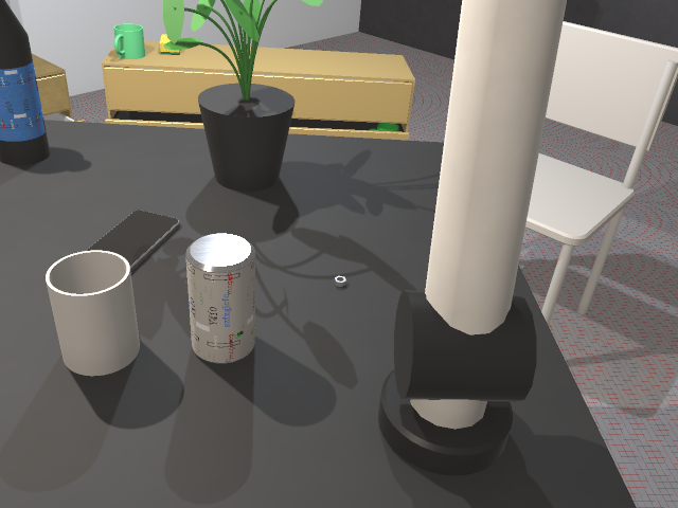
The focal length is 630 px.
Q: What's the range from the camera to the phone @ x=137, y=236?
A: 82.4 cm.
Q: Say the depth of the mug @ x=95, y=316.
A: 58.7 cm.
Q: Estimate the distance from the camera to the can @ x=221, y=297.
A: 60.1 cm.
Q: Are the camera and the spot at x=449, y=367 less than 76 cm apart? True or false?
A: True.
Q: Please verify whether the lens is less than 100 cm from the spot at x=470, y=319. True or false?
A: True.
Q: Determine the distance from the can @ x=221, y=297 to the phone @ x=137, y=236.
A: 27.7 cm.
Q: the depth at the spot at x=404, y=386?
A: 53.3 cm.
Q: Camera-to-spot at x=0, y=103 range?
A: 92.4 cm.
